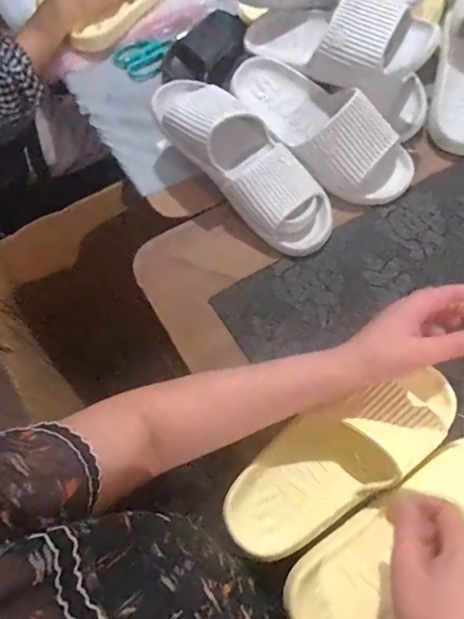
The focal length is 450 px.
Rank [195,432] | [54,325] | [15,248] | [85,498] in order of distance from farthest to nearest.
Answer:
[54,325] > [15,248] > [195,432] > [85,498]

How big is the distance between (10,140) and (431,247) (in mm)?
746

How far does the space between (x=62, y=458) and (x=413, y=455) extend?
306mm

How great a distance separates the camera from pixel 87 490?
302 millimetres

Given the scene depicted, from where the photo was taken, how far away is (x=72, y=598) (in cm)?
22.2

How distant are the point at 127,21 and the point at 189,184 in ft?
1.132

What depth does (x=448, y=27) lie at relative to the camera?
67.2 centimetres

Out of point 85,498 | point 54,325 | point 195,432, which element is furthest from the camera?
point 54,325

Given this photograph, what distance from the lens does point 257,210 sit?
1.830 feet

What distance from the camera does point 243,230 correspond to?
596 millimetres

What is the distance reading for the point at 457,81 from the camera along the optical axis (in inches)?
25.72

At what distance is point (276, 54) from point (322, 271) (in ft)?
1.021

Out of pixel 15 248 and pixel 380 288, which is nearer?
pixel 380 288

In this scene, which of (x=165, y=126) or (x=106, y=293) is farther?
(x=106, y=293)

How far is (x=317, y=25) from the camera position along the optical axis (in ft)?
2.036

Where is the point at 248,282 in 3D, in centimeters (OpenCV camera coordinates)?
(2.0, -3.3, 55.5)

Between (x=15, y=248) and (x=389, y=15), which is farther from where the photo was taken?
(x=15, y=248)

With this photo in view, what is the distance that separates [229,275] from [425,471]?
0.303 meters

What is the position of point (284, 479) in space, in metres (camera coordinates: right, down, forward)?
(0.052, 0.168, 0.446)

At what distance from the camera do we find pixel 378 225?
59.0cm

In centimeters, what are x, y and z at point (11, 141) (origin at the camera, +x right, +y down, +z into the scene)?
(-40.6, -31.0, 83.0)

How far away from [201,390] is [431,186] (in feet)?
1.434

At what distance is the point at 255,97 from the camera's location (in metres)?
0.617
